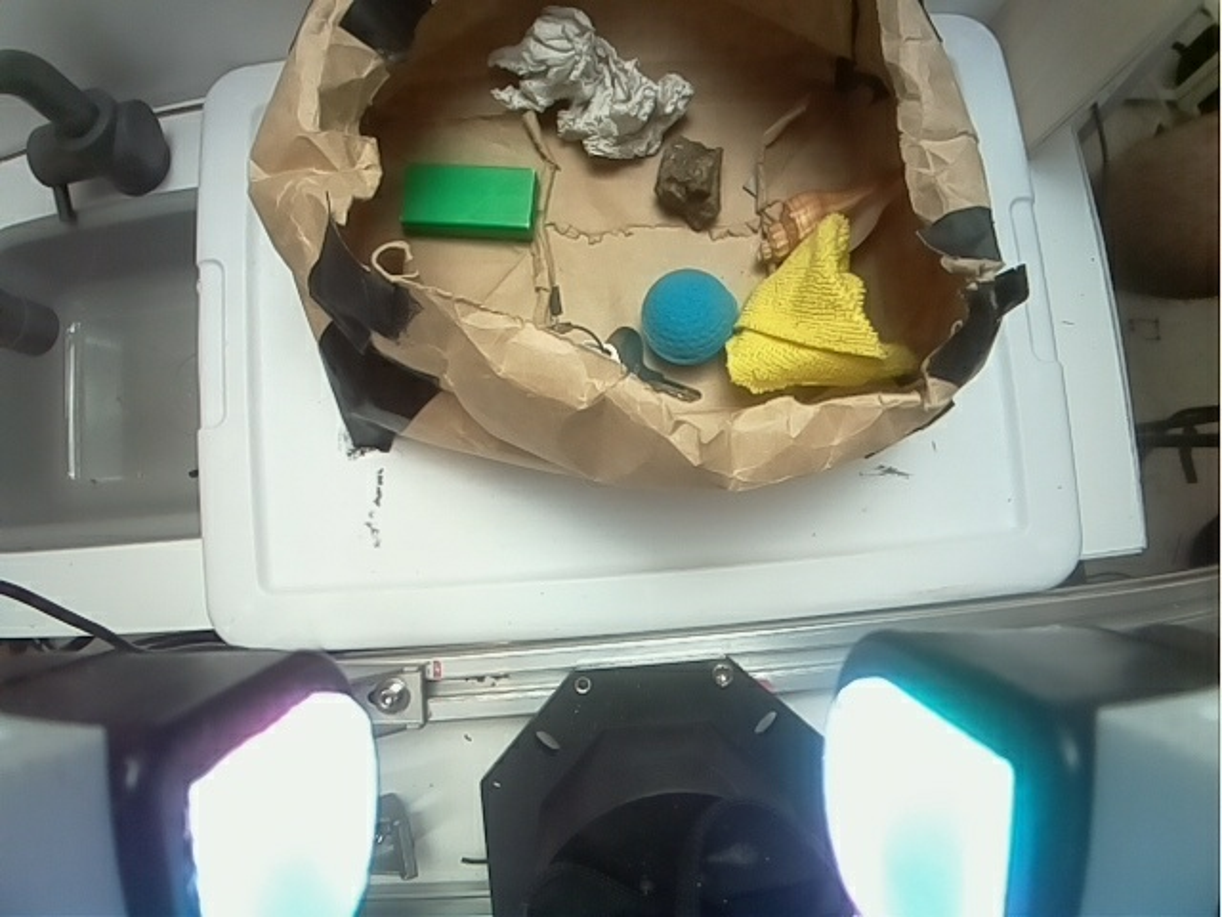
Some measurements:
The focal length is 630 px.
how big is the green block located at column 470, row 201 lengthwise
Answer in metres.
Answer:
Lengthwise, the green block located at column 470, row 201 comes in at around 0.065 metres.
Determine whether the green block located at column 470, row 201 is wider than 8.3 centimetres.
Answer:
no
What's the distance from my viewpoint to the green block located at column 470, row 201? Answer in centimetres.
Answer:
The depth of the green block located at column 470, row 201 is 29.4 centimetres.
